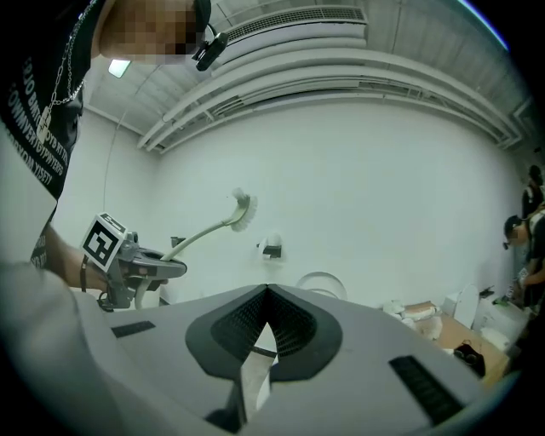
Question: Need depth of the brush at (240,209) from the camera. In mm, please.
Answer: 323mm

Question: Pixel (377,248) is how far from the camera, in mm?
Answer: 741mm

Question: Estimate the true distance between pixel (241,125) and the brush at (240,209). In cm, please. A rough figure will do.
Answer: 142cm

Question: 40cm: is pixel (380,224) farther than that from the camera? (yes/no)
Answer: Yes

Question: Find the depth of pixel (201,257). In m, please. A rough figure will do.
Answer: 1.22m

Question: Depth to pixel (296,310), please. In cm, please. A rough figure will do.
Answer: 7cm

